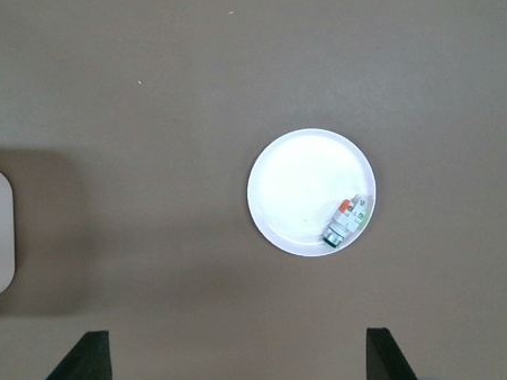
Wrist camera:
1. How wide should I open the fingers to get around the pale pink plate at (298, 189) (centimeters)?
about 18.5cm
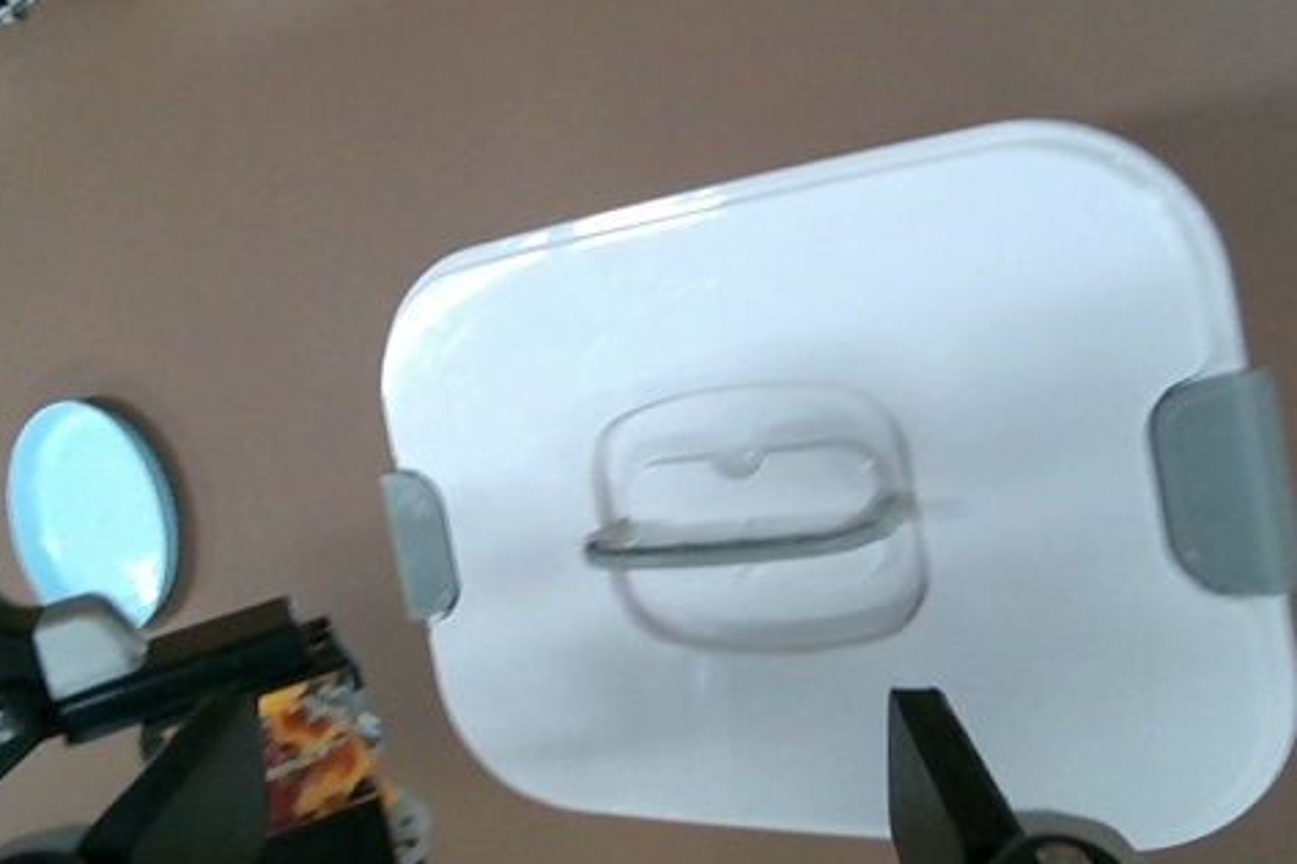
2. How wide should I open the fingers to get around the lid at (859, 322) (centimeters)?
about 20.9cm
